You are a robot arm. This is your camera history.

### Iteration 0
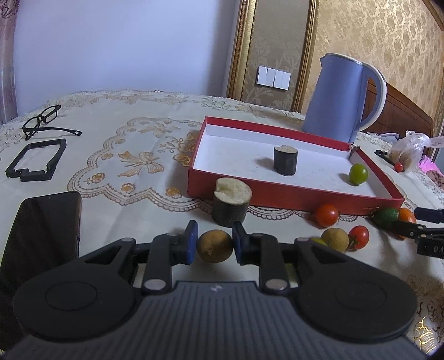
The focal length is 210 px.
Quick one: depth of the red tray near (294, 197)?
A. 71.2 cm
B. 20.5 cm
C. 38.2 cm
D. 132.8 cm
B. 20.5 cm

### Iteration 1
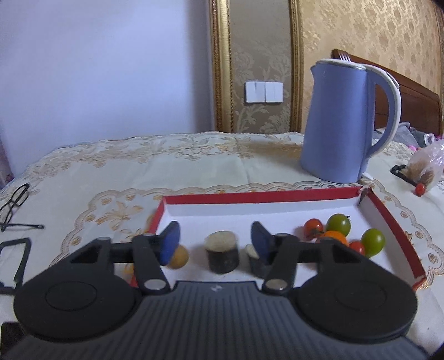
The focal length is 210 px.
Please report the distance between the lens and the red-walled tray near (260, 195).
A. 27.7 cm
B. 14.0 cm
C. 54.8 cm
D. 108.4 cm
A. 27.7 cm
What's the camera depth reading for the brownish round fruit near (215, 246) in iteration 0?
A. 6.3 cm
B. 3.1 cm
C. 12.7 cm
C. 12.7 cm
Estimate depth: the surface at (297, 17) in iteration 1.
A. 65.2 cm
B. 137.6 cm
A. 65.2 cm
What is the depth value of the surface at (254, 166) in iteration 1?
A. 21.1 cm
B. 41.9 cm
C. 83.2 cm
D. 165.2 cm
B. 41.9 cm
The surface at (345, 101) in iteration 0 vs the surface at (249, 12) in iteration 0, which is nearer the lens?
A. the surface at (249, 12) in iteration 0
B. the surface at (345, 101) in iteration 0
B. the surface at (345, 101) in iteration 0
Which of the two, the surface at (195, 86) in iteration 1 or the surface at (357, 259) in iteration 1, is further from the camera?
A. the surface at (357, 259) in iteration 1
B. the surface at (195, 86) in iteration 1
B. the surface at (195, 86) in iteration 1
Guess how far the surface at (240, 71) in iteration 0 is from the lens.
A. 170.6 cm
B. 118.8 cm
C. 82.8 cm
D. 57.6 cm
C. 82.8 cm
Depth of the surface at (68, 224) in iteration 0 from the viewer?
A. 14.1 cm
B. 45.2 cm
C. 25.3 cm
A. 14.1 cm
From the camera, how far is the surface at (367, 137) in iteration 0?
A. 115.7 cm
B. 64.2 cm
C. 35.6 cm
B. 64.2 cm
